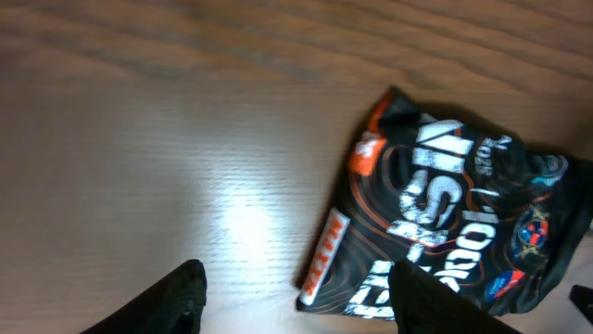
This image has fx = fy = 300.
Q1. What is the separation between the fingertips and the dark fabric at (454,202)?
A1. Something like 172 millimeters.

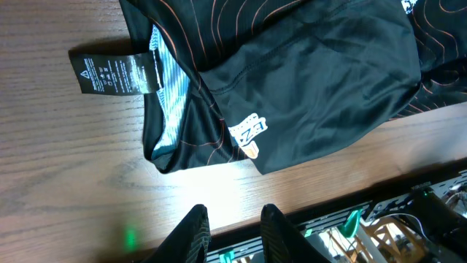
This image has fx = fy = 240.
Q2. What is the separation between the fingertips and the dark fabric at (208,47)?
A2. Something like 123 millimeters.

